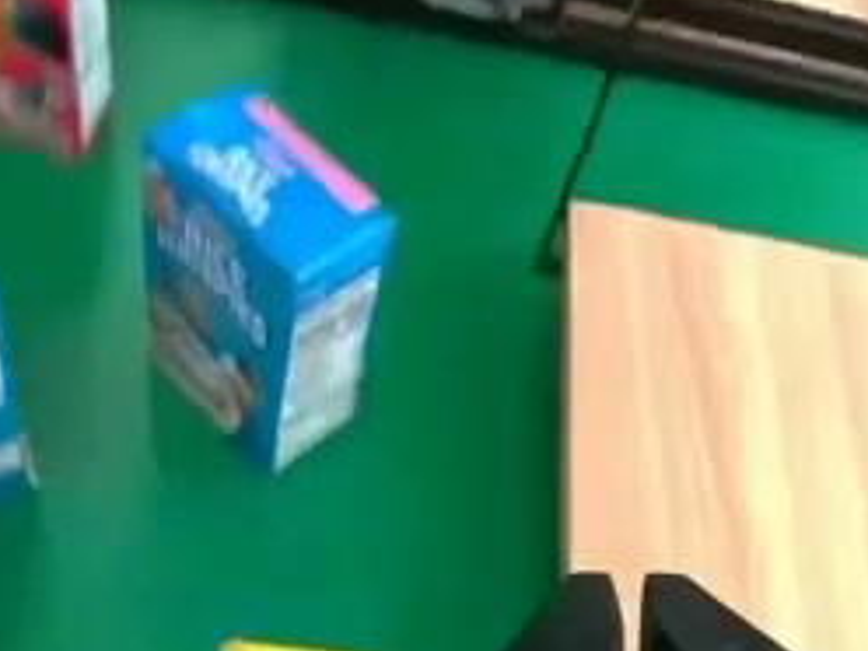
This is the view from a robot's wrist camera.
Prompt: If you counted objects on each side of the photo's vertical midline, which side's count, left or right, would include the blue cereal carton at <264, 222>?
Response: Left.

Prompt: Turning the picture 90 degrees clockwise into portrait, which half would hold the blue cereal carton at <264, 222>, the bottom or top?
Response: Top.

